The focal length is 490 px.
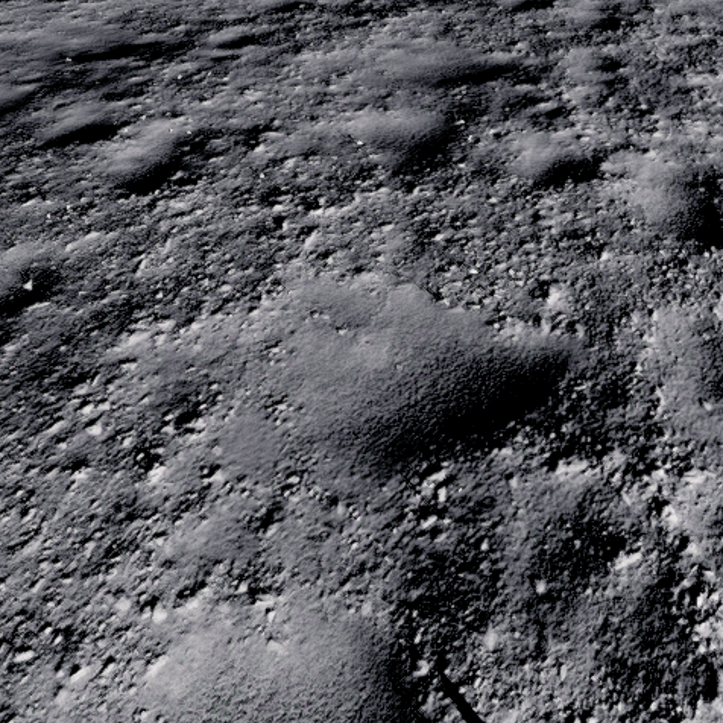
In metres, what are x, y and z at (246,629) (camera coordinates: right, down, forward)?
(-0.43, 1.01, 1.92)

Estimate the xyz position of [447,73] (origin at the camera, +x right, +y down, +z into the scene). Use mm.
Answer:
(901, -3030, 4913)

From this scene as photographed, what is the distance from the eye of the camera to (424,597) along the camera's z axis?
197cm

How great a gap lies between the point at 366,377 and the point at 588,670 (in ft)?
4.97

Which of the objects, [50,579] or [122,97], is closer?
[50,579]

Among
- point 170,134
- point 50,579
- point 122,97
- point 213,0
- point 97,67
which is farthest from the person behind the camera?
point 213,0

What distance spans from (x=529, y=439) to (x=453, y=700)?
111 centimetres

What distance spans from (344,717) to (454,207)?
9.91ft

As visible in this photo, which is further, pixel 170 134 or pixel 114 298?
pixel 170 134

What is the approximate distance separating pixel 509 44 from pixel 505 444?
5.18m

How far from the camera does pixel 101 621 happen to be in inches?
76.5

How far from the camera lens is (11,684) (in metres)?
1.84

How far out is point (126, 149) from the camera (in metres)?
4.02

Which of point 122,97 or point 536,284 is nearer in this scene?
point 536,284

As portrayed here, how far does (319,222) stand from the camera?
11.1 feet

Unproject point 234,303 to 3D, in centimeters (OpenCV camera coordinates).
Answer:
(-76, -36, 292)

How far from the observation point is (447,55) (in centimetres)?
521

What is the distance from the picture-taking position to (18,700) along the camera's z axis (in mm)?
1807

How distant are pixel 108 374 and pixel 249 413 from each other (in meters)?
0.82

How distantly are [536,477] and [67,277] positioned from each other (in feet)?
9.79

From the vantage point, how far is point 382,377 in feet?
8.46

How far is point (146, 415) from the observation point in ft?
8.09

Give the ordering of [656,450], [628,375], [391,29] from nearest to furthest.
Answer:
[656,450]
[628,375]
[391,29]
